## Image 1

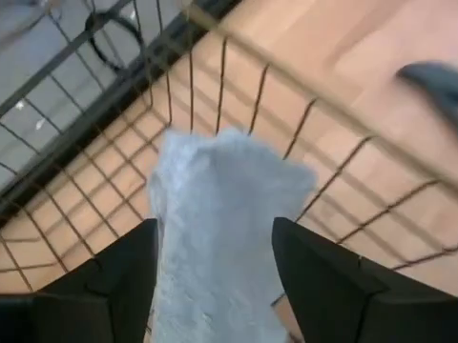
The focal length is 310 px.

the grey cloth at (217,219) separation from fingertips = 5.3 centimetres
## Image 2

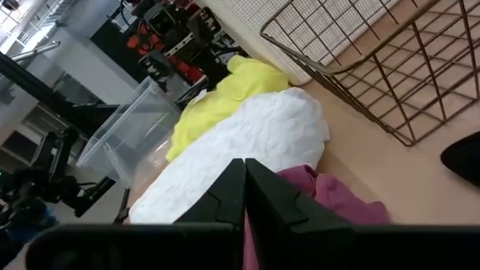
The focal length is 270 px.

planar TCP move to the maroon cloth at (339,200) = right 7.6 centimetres, down 6.0 centimetres
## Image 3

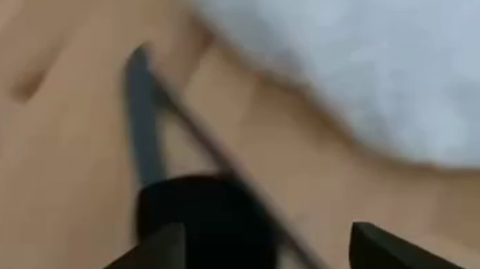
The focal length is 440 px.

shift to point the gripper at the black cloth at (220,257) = left 1.1 centimetres, down 9.4 centimetres
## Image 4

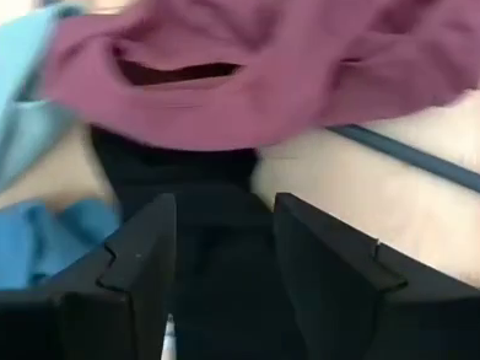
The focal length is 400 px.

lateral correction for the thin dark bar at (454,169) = right 14.0 centimetres
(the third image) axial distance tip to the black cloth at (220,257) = 14.1 centimetres
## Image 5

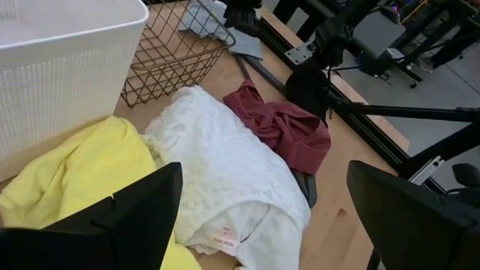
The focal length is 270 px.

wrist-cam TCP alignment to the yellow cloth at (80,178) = left 18.9 centimetres, down 10.5 centimetres
